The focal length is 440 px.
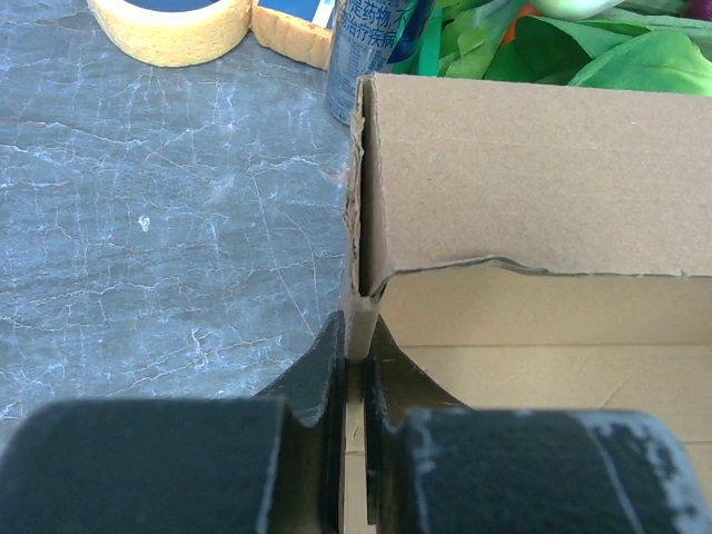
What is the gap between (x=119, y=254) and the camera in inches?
10.10

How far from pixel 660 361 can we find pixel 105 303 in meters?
0.341

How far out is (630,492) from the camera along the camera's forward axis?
30 millimetres

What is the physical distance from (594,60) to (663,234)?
205 millimetres

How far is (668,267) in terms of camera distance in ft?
0.270

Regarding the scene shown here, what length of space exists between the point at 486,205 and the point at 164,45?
0.282 metres

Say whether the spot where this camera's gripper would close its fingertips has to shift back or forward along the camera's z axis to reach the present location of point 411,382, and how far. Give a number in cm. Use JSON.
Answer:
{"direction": "back", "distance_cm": 6.1}

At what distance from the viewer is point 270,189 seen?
28.3 cm

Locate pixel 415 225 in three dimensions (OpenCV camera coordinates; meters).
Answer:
(0.010, -0.008, 0.081)

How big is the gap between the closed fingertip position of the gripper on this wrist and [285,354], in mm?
116

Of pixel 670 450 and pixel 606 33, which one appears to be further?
pixel 606 33

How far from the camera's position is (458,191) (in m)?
0.086

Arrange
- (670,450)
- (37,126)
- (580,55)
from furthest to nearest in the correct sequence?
(37,126) > (580,55) > (670,450)

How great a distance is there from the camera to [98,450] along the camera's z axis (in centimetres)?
3.2

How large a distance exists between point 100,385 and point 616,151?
257 mm

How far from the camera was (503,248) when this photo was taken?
0.080 meters

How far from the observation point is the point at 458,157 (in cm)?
9.1

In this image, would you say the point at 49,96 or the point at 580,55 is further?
the point at 49,96

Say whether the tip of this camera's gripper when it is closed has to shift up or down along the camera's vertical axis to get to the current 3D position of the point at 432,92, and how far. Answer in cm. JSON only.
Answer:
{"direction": "up", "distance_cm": 6.1}

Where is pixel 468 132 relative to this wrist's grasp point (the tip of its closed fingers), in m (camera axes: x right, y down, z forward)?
(0.026, -0.049, -0.053)

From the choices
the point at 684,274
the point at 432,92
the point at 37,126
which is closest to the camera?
the point at 684,274

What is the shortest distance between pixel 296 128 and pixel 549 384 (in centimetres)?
23.2

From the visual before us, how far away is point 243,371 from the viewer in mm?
247

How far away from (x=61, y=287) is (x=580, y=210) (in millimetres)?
269

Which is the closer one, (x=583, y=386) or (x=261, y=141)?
(x=583, y=386)

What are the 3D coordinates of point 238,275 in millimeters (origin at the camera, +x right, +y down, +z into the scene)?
(-75, 4, 263)

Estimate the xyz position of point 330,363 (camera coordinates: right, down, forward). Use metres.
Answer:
(-0.007, 0.022, 0.101)
